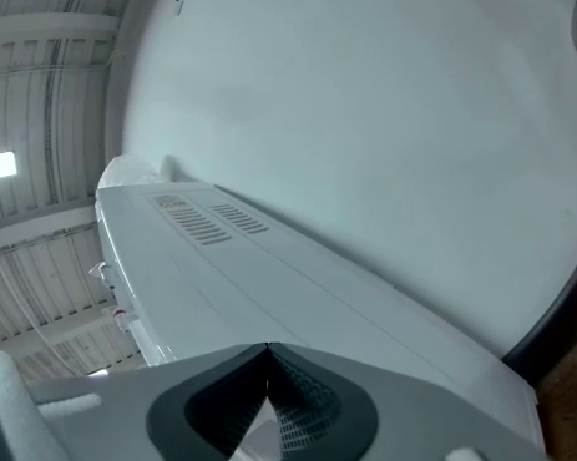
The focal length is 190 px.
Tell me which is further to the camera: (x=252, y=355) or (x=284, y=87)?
(x=284, y=87)

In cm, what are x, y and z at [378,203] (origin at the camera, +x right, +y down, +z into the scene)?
(13.4, -4.2, 27.3)

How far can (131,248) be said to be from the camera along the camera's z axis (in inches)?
6.33

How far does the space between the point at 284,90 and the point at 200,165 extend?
1.079 feet

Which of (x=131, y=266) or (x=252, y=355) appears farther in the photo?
(x=131, y=266)

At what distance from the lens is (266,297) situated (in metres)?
0.161

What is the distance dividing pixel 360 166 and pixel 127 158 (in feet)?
2.546

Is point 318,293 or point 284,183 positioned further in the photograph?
point 284,183

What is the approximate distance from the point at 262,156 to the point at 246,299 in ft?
1.046

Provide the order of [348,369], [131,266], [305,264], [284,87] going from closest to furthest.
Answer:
[348,369], [131,266], [305,264], [284,87]

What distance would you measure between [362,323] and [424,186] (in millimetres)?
200

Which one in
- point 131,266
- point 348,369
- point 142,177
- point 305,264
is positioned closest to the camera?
point 348,369

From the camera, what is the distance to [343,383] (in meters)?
0.059

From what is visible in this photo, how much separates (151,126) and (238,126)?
26.27 inches

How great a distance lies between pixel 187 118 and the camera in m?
0.536

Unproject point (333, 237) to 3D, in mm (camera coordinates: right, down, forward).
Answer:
(77, 11, 323)

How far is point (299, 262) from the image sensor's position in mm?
238

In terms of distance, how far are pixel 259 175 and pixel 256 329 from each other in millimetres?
331

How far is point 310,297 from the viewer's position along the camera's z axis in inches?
7.15

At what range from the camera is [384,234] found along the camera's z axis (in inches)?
10.75

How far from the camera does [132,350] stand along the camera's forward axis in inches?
98.62

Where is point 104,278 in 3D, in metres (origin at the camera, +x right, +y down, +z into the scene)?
(-0.273, 0.064, 0.202)

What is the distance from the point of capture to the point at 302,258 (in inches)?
9.73
